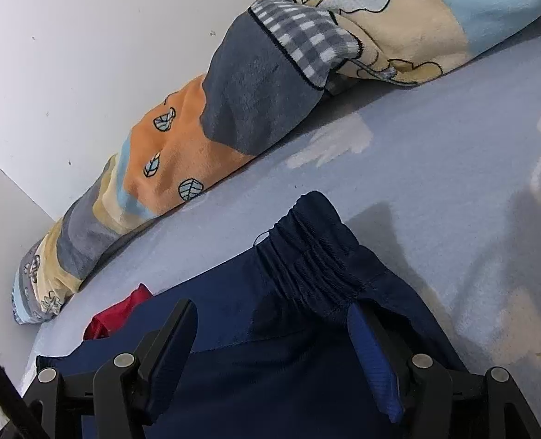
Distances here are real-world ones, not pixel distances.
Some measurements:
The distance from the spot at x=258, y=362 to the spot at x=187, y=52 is 33.7 inches.
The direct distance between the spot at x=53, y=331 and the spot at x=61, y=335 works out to 5.7 inches.
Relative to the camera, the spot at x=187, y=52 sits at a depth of 28.4 inches.
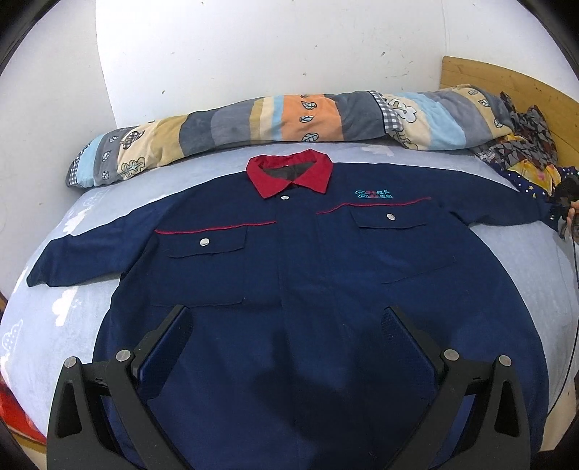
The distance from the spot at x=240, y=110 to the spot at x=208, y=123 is 4.1 inches.
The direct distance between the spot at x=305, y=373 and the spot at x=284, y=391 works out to 1.0 inches.
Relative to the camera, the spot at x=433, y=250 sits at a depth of 10.1 inches.
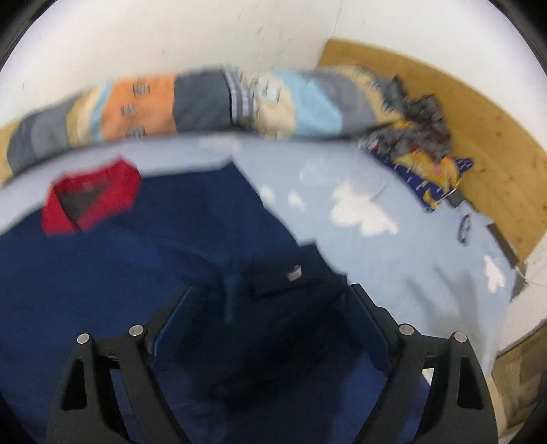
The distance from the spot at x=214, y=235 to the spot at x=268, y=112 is 14.2 inches.
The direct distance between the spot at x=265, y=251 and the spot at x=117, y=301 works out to 5.9 inches.
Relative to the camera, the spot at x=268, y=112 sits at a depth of 17.1 inches.
